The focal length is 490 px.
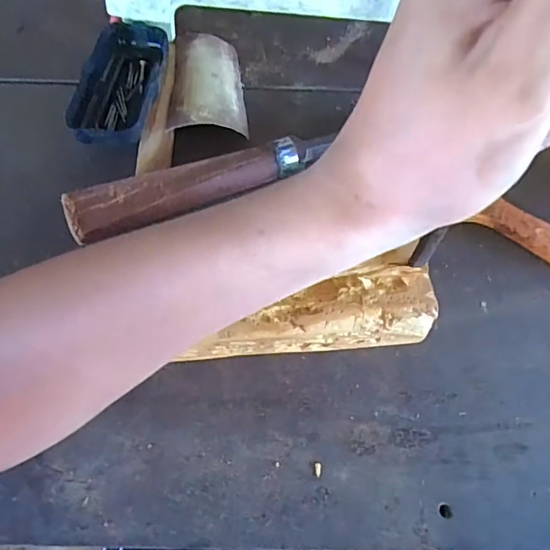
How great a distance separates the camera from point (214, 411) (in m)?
0.28

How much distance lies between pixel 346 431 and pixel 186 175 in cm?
18.9

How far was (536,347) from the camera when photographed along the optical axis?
0.991 ft

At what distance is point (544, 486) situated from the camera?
0.27 meters

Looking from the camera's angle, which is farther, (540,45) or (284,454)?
(284,454)

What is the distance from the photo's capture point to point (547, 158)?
0.36m

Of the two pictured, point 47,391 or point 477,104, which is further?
point 47,391

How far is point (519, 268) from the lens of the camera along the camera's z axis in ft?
1.06

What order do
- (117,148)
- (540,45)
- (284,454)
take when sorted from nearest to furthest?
(540,45) < (284,454) < (117,148)

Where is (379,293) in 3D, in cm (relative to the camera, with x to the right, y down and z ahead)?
(5.8, 1.1, 27.1)

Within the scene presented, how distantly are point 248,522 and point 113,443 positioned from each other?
8.5cm

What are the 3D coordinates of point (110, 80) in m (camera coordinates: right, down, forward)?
(-0.126, -0.149, 0.372)

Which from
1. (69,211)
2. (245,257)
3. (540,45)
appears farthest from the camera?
(69,211)

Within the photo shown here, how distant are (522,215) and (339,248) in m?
0.21

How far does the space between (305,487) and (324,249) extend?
0.513 ft

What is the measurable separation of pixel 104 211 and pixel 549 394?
295 mm

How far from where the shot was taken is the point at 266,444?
0.27m

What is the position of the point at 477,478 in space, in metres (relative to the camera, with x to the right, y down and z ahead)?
(0.112, 0.112, 0.268)

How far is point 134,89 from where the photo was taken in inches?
14.98

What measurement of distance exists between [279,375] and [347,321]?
2.20 inches

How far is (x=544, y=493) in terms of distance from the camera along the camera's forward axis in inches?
10.54

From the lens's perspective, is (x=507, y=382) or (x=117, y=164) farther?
(x=117, y=164)

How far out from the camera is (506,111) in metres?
0.13
